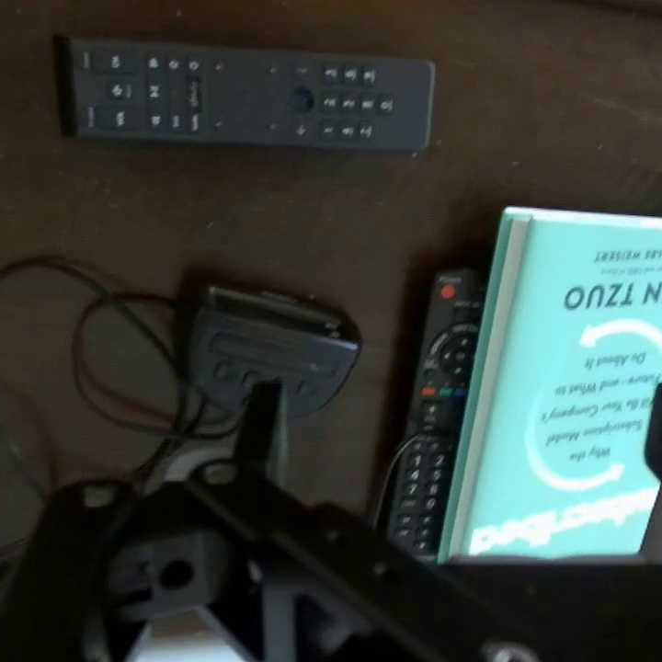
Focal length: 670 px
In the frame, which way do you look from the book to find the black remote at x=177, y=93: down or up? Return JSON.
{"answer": "up"}
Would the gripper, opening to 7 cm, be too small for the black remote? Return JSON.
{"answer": false}
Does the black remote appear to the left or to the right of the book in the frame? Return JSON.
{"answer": "left"}
